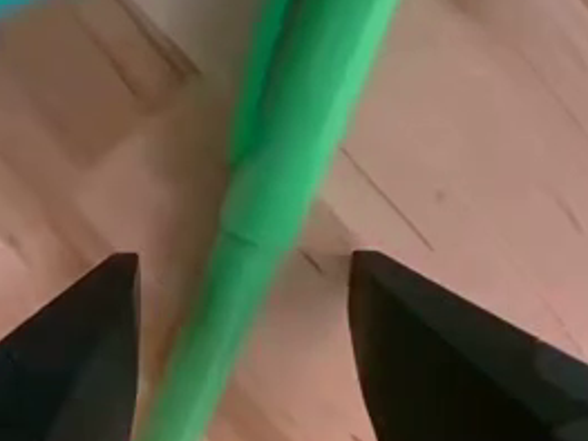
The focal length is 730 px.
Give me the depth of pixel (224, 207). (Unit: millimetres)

Roughly 110 millimetres.

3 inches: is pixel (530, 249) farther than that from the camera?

Yes.

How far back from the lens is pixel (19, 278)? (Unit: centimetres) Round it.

Roughly 12 centimetres.

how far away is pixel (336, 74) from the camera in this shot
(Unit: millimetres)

Roughly 99 millimetres.

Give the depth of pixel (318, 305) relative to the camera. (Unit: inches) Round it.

Roughly 5 inches.

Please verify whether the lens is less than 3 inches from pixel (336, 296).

No.

